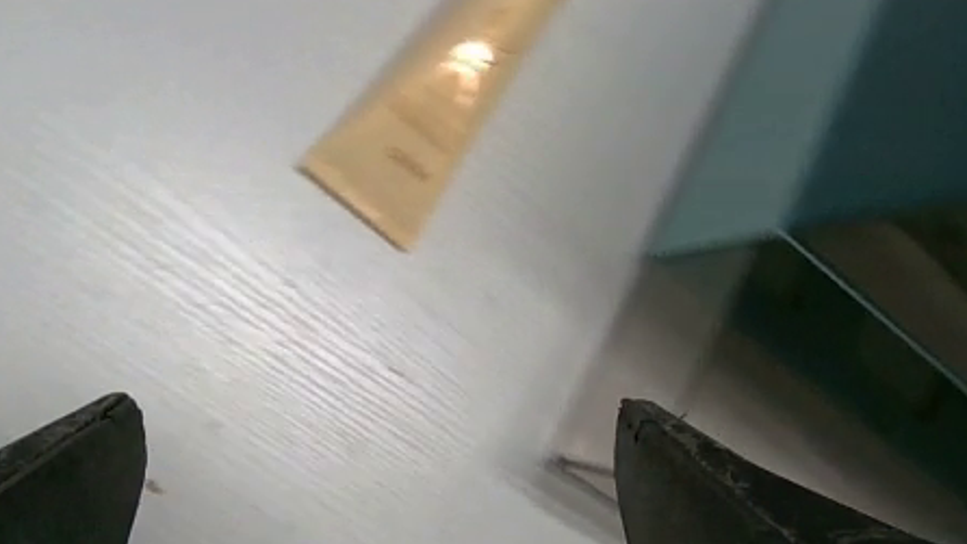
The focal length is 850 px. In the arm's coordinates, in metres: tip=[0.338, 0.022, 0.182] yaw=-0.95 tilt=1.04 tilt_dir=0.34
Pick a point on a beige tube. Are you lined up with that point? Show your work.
Beige tube: pixel (434, 87)
Going straight down, the gripper lands at: (187, 409)
Gap right in the image ≈ 0.090 m
Gap up in the image ≈ 0.127 m
Image right, in the arm's axes = (cos(yaw), sin(yaw)) = (cos(-0.95), sin(-0.95)) = (0.582, -0.813)
Image up, in the arm's axes = (-sin(yaw), cos(yaw)) = (0.813, 0.582)
Move = gap right × image right + gap up × image up = 0.090 × (0.582, -0.813) + 0.127 × (0.813, 0.582) = (0.156, 0.001) m
New position = tip + move = (0.338, 0.022) + (0.156, 0.001) = (0.494, 0.023) m
Distance to move = √(0.156² + 0.001²) = 0.156 m
Lined up (within 0.02 m)? 0.156 ≥ 0.02, so no
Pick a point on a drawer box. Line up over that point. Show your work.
Drawer box: pixel (944, 55)
Going straight down, the gripper lands at: (187, 409)
Gap right in the image ≈ 0.232 m
Gap up in the image ≈ 0.124 m
Image right, in the arm's axes = (cos(yaw), sin(yaw)) = (cos(-0.95), sin(-0.95)) = (0.582, -0.813)
Image up, in the arm's axes = (-sin(yaw), cos(yaw)) = (0.813, 0.582)
Move = gap right × image right + gap up × image up = 0.232 × (0.582, -0.813) + 0.124 × (0.813, 0.582) = (0.236, -0.116) m
New position = tip + move = (0.338, 0.022) + (0.236, -0.116) = (0.574, -0.094) m
Distance to move = √(0.236² + (-0.116)²) = 0.263 m
Already lined up (within 0.02 m)? 0.263 ≥ 0.02, so no
